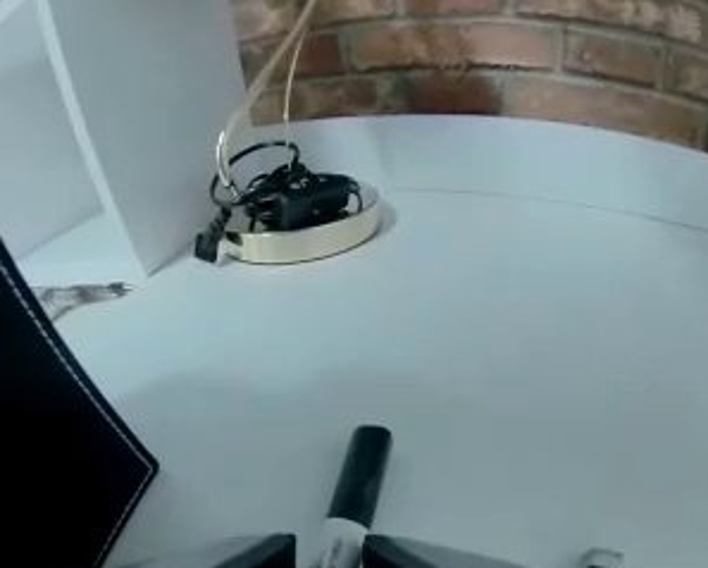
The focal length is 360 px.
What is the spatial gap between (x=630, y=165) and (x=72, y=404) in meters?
0.464

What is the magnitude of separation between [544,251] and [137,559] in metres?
0.313

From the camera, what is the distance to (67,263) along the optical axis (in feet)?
1.076

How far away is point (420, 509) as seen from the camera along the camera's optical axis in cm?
11.0

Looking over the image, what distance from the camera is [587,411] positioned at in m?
0.140

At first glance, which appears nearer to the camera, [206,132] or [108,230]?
[206,132]

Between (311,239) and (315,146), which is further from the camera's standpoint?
(315,146)

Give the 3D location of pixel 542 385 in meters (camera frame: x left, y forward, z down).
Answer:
(-0.090, 0.155, 0.045)

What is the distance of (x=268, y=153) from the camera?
436mm

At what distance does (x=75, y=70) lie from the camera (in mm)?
202

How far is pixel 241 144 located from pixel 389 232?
0.720 feet

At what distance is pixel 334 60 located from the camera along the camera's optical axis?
430 mm

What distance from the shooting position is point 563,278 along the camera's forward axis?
235mm

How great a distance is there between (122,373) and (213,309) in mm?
73

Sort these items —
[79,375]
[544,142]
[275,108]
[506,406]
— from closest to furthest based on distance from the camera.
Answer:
[79,375] → [506,406] → [544,142] → [275,108]

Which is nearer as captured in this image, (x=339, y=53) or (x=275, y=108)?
(x=339, y=53)

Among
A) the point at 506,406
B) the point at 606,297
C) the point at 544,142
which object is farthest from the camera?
the point at 544,142

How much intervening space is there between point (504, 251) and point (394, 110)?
26.5 centimetres

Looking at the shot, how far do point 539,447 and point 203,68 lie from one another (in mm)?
412

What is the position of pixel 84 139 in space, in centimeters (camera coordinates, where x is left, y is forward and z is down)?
(19.3, 22.4, -11.4)

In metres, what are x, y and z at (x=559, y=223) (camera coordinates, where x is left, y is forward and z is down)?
(-0.187, 0.313, -0.061)

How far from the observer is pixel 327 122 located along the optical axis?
1.325ft

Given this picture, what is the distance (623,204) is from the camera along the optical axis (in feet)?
1.102
